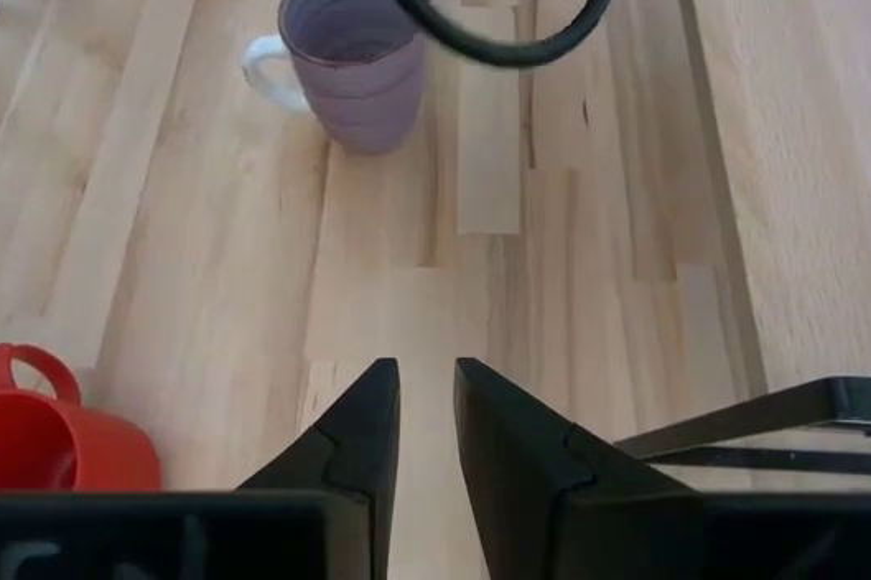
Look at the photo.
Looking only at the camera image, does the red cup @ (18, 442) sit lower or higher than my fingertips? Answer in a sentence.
In the camera image, the red cup @ (18, 442) appears lower than the fingertips.
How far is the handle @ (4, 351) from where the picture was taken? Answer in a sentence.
The distance from the camera to the handle @ (4, 351) comes out to 0.271 metres.
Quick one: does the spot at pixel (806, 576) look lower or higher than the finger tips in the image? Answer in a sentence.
In the image, the spot at pixel (806, 576) appears lower than the finger tips.
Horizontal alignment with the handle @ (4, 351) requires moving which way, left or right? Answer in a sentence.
With the gripper as reference, the handle @ (4, 351) sits to the left.
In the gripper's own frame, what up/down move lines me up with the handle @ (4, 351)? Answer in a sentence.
In the tool frame, the vertical correction needed to align with the handle @ (4, 351) is 0.071 metres down.
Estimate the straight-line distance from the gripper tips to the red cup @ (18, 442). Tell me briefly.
Distance from the fingertips to the red cup @ (18, 442): 0.274 metres.
